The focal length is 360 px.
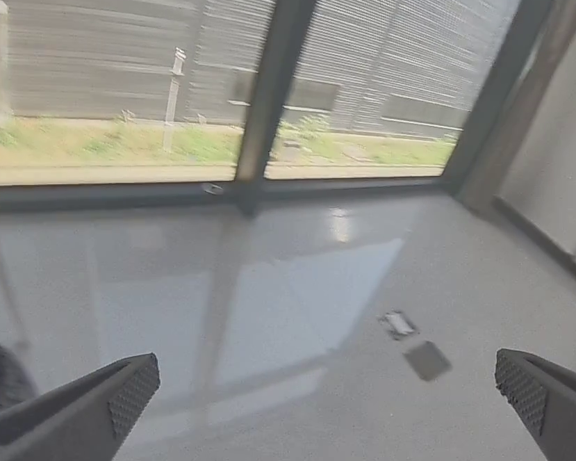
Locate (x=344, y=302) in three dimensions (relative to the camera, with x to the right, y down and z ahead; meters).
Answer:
(0.196, 0.259, 1.274)

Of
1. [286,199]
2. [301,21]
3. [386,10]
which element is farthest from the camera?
[286,199]

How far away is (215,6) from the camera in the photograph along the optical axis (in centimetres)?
105.4

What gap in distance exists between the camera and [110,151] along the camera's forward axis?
4.125 ft

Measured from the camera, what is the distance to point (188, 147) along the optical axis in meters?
1.398

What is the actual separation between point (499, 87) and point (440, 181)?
72.0 cm

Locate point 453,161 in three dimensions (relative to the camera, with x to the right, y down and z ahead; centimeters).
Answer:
(110.7, -44.5, 222.7)

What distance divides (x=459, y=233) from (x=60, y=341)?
186.3 centimetres

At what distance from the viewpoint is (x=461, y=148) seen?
2.156 metres

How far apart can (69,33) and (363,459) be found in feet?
4.821

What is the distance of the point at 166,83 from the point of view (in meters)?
1.173

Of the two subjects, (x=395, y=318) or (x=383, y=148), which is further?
(x=383, y=148)

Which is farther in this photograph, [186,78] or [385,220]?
[385,220]

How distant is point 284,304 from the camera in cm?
119.9

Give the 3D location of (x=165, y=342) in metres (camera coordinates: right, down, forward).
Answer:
(-0.339, 0.312, 0.975)

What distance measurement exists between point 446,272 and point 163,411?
1.284 m

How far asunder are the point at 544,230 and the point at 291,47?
6.567ft

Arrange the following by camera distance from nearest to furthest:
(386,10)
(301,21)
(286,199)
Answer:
(301,21) → (386,10) → (286,199)

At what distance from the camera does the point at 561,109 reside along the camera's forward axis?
5.799ft

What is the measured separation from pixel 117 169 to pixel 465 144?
201.2cm

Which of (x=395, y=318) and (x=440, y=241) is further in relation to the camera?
(x=440, y=241)

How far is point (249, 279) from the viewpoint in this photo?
1236 millimetres

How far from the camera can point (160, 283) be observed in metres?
1.112
